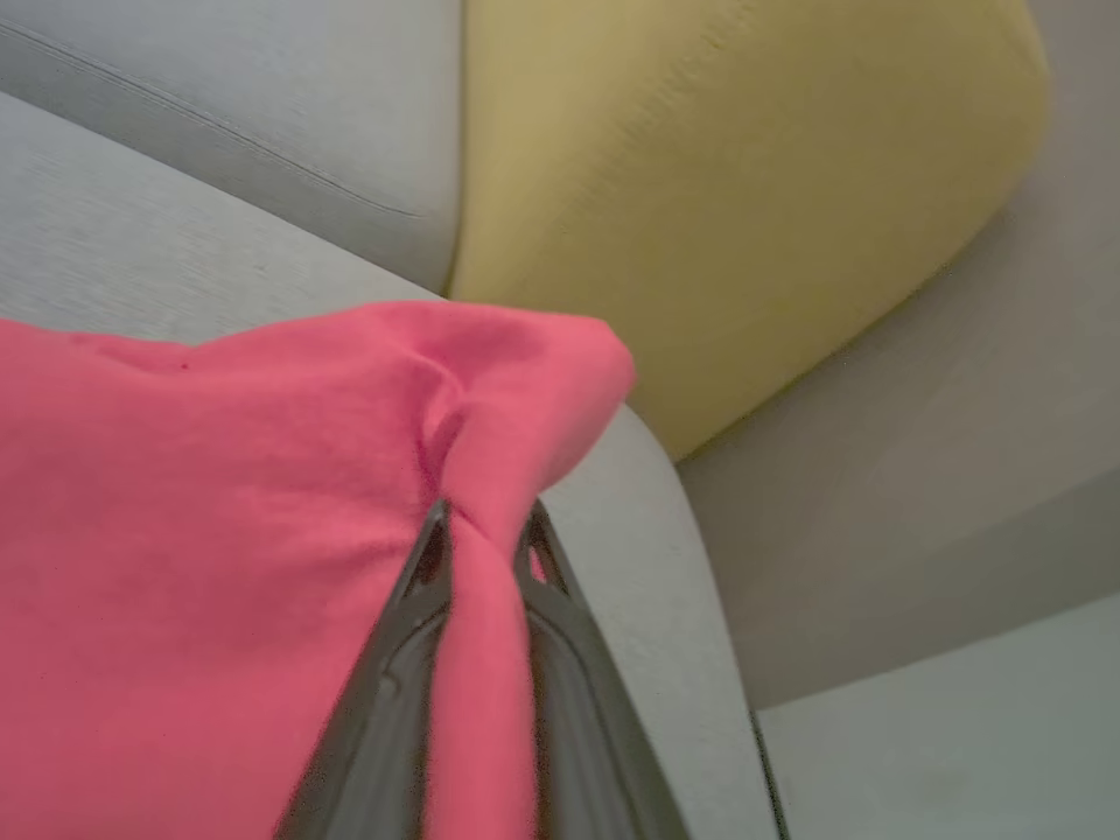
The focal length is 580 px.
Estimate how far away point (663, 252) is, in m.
0.42
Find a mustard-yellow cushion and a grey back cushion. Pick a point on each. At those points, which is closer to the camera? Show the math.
Mustard-yellow cushion: pixel (742, 155), depth ≈ 36.3 cm
Grey back cushion: pixel (281, 95), depth ≈ 43.3 cm
Compare the depths: 36.3 < 43.3
Closer: mustard-yellow cushion
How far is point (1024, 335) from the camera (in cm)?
41.1
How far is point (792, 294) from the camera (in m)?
0.44
